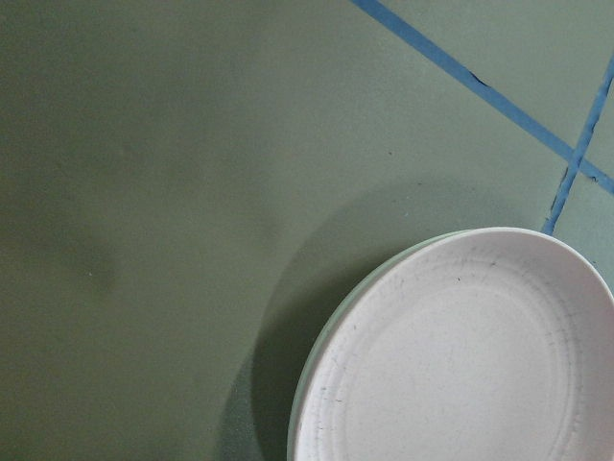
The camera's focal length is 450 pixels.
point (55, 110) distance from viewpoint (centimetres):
20.3
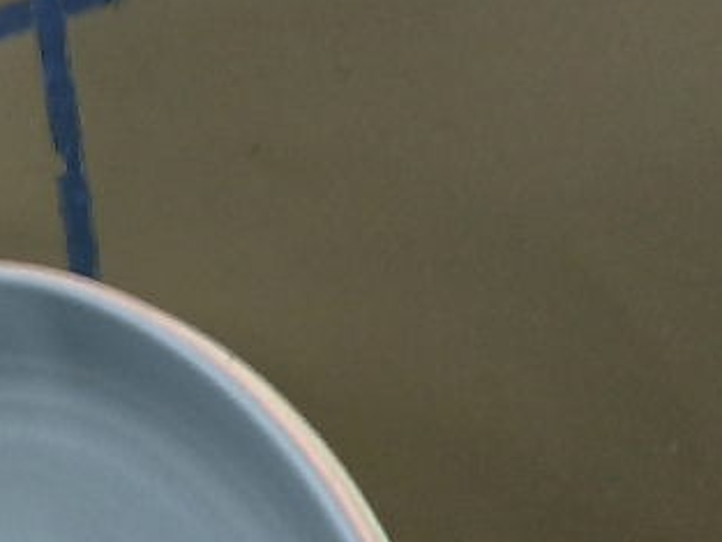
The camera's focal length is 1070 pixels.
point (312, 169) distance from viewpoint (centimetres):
27.0
